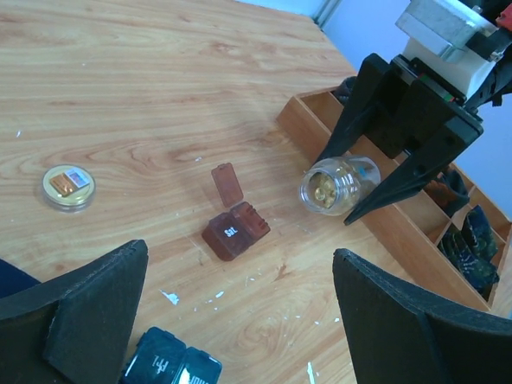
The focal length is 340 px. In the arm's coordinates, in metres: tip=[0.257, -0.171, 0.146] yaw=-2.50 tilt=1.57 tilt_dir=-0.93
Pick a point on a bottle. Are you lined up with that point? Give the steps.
Bottle: at (337, 182)
Going straight down, the gripper lands at: (169, 333)
Gap right in the picture ≈ 0.094 m
Gap up in the picture ≈ 0.108 m
Picture right, in the arm's axes = (cos(yaw), sin(yaw)) = (cos(-2.50), sin(-2.50)) = (-0.801, -0.598)
Picture up, in the arm's axes = (-sin(yaw), cos(yaw)) = (0.598, -0.801)
Move = gap right × picture right + gap up × picture up = 0.094 × (-0.801, -0.598) + 0.108 × (0.598, -0.801) = (-0.011, -0.143) m
Goal = tip + move = (0.257, -0.171) + (-0.011, -0.143) = (0.246, -0.314) m
Length of the move = √((-0.011)² + (-0.143)²) = 0.143 m
Lined up (within 0.02 m)? 0.143 ≥ 0.02, so no
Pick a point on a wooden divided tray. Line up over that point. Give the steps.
Wooden divided tray: at (411, 227)
Going straight down, the gripper lands at: (169, 333)
Gap right in the picture ≈ 0.262 m
Gap up in the picture ≈ 0.165 m
Picture right, in the arm's axes = (cos(yaw), sin(yaw)) = (cos(-2.50), sin(-2.50)) = (-0.801, -0.598)
Picture up, in the arm's axes = (-sin(yaw), cos(yaw)) = (0.598, -0.801)
Move = gap right × picture right + gap up × picture up = 0.262 × (-0.801, -0.598) + 0.165 × (0.598, -0.801) = (-0.111, -0.289) m
Goal = tip + move = (0.257, -0.171) + (-0.111, -0.289) = (0.146, -0.460) m
Length of the move = √((-0.111)² + (-0.289)²) = 0.310 m
Lined up before the move (within 0.02 m)? 0.310 ≥ 0.02, so no
